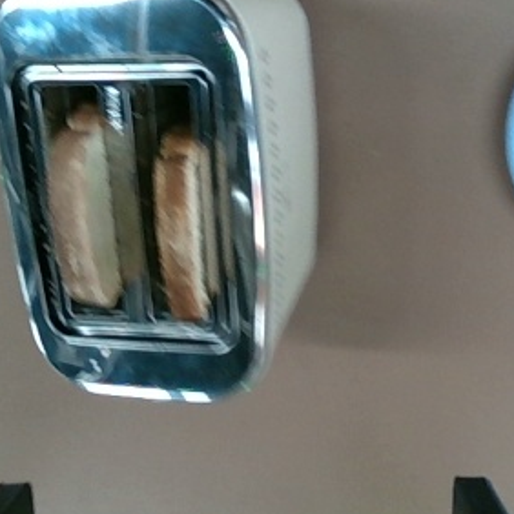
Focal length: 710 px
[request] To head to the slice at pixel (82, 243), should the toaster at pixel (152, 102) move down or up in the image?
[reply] down
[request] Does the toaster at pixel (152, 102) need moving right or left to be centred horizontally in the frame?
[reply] right
